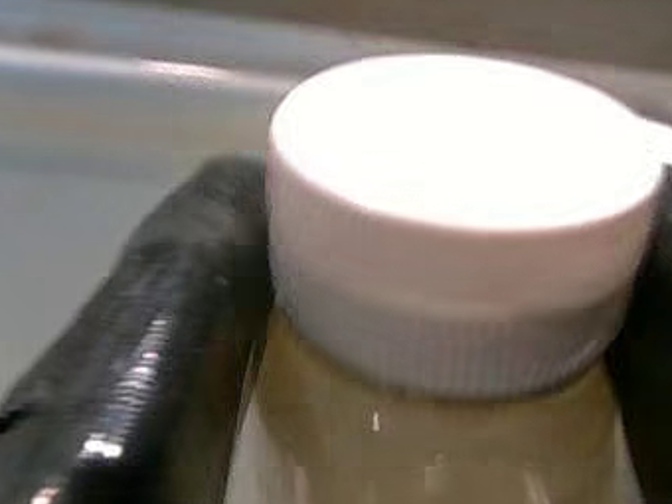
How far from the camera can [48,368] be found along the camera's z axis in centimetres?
6.3

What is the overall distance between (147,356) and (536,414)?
3.7cm

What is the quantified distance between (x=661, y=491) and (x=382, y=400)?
0.089 feet

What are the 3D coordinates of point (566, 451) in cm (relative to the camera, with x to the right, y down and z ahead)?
(2.3, 2.0, 8.2)

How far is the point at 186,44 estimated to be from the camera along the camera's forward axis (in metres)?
0.143

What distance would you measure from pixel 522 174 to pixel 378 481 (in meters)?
0.034

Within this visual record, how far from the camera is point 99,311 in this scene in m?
0.067

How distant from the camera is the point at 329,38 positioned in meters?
0.149

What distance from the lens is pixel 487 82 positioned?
92 mm

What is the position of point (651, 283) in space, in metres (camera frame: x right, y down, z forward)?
(0.029, 0.003, 0.074)

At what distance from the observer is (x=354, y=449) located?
82 millimetres

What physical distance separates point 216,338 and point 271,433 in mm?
23

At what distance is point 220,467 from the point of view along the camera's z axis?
70 mm

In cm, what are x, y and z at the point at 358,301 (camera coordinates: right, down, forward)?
(0.2, 0.4, 7.0)

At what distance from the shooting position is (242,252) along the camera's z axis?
7.6 centimetres

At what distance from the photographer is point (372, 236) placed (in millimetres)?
67
